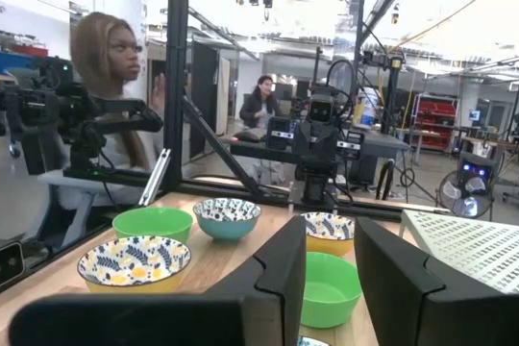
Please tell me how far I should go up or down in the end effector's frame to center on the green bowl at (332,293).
down 256 millimeters

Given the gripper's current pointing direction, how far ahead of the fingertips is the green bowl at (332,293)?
261 millimeters

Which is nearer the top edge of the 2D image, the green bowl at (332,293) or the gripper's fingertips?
the gripper's fingertips

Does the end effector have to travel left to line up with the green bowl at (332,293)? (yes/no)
no

